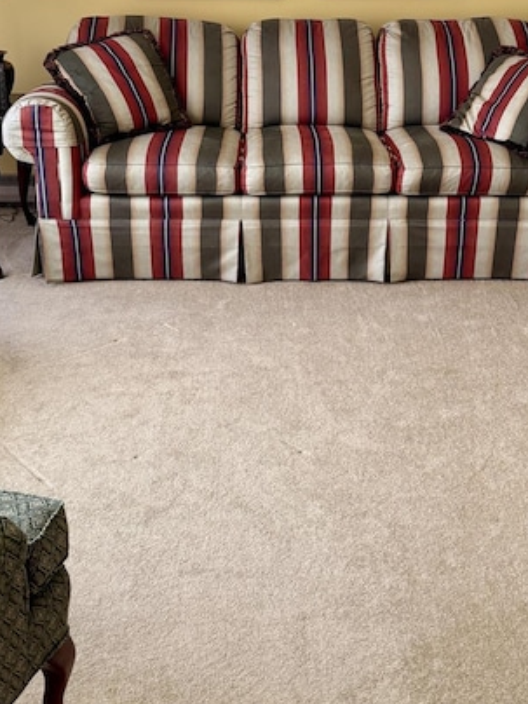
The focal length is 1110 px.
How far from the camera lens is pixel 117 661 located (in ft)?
7.62

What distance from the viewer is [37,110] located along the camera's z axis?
3.88 meters

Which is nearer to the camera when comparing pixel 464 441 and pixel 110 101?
pixel 464 441

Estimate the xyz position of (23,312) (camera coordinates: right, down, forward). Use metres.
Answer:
(-0.83, -0.14, 3.88)

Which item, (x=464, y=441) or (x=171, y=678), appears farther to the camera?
(x=464, y=441)

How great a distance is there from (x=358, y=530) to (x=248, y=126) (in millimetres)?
2126

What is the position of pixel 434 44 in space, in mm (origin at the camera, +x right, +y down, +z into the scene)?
(686, -1234, 4351)

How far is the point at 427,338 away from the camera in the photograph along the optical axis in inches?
144

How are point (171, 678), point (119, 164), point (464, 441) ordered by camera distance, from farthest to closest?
point (119, 164)
point (464, 441)
point (171, 678)

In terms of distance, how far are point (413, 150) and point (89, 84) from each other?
1.23 meters

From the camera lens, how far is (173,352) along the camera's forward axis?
3.58 meters

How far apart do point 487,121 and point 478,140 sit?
0.08m

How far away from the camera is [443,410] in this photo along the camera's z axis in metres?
3.24

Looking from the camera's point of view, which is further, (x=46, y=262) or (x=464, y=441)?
(x=46, y=262)

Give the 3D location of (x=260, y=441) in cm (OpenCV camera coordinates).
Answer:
(-1, 24, 309)

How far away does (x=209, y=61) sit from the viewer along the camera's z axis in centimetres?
436

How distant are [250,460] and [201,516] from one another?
0.93ft

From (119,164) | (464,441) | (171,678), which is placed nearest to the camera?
(171,678)

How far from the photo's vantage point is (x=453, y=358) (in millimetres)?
3543

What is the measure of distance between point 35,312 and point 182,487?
1250 mm

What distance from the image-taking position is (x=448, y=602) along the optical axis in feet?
8.16

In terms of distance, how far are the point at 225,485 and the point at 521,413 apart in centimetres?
92

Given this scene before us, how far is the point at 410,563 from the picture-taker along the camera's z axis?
8.54 ft
